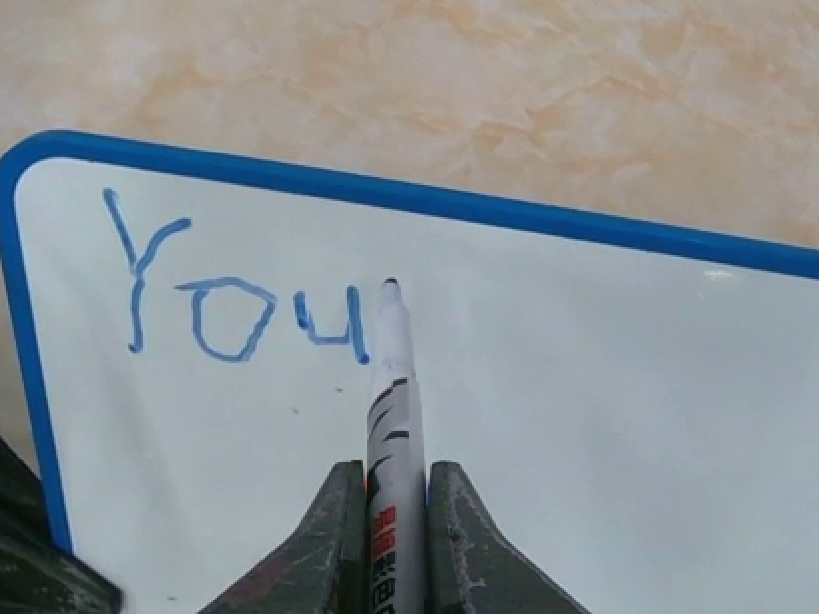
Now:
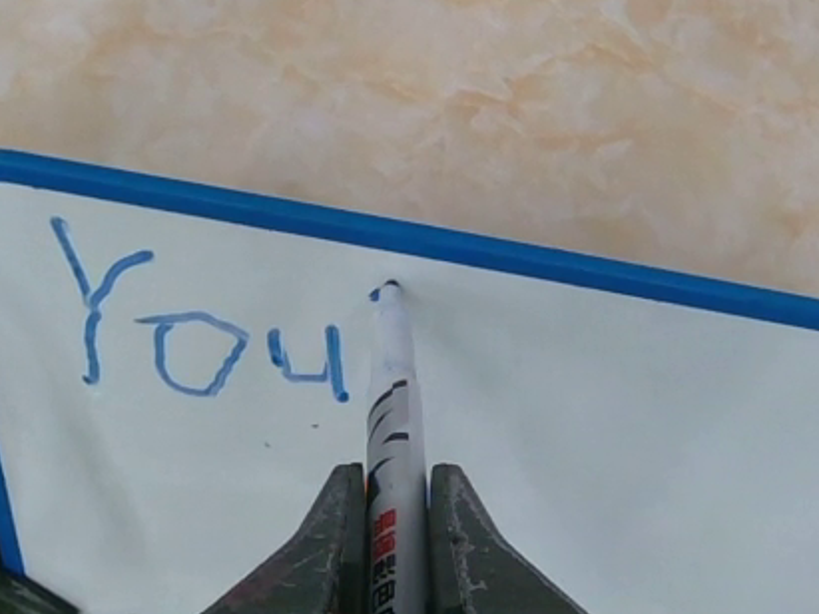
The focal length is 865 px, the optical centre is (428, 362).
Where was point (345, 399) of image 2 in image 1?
[366, 361]
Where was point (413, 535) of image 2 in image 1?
on the gripper
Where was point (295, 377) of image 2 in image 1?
[320, 340]
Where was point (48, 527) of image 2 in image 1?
[94, 502]
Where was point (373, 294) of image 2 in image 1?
[388, 253]
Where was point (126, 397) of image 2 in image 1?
[166, 365]
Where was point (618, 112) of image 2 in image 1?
[636, 137]
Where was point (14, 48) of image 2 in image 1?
[78, 95]
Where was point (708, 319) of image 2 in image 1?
[697, 268]
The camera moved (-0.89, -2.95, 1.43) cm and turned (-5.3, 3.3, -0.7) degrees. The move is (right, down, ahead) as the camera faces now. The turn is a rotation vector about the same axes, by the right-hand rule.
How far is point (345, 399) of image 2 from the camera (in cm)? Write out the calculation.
Match in image 1: (366, 361)
Lens distortion: small
With the camera's turn undone = (366, 361) rotated by (5.3, -3.3, 0.7) degrees = (316, 279)
Shift in y = 279 - 399 = -120 px
Pixels from centre = 279 - 362 = -83 px
Depth = (focal length * move down - pixels from centre * move ahead) / shift = (865 * (-2.95) - (-83) * 1.43) / (-120) = (-2551.75 - (-118.69)) / (-120) = -2433.06 / (-120) = 20.3 cm
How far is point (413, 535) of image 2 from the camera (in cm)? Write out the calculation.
Match in image 1: it moves with the camera, so can't triangulate
Depth ~ 11.2 cm
